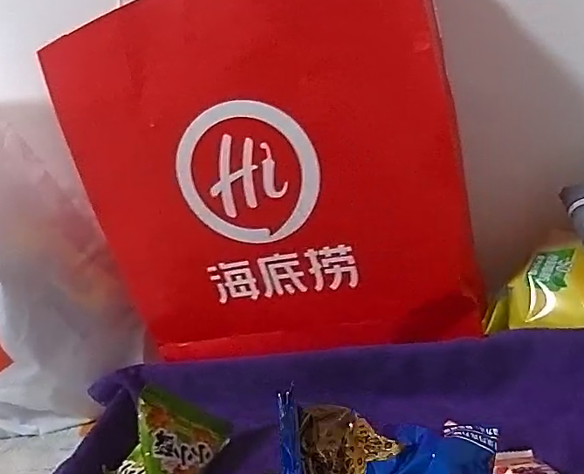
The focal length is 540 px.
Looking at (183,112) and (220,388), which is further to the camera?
(220,388)

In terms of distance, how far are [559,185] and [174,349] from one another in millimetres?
301

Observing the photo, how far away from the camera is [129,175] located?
0.317m

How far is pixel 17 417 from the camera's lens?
40.2 cm

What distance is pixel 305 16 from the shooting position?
25.5cm

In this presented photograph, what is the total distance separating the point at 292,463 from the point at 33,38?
1.430ft

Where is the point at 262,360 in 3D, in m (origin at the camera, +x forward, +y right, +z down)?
(0.340, -0.020, 0.079)

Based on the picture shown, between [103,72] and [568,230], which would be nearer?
[103,72]

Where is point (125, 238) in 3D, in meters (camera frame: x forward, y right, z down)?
(0.340, -0.109, -0.002)

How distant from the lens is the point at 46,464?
36.0 cm

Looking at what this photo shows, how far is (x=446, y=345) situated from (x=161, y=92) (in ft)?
0.713

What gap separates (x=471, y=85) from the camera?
34.8cm

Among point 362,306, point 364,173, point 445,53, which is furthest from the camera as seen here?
point 445,53

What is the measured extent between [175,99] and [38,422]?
11.54 inches

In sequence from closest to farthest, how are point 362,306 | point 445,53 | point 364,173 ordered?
point 364,173 < point 362,306 < point 445,53

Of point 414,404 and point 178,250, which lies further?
point 178,250

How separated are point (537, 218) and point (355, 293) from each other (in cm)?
16.1

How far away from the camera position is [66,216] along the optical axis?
0.387 m

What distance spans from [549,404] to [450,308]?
8.0 centimetres

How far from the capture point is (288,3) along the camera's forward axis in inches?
10.03

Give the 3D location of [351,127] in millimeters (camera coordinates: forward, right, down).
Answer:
(272, 29, -56)

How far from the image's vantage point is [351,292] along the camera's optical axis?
311 mm

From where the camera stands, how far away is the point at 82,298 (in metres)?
0.373
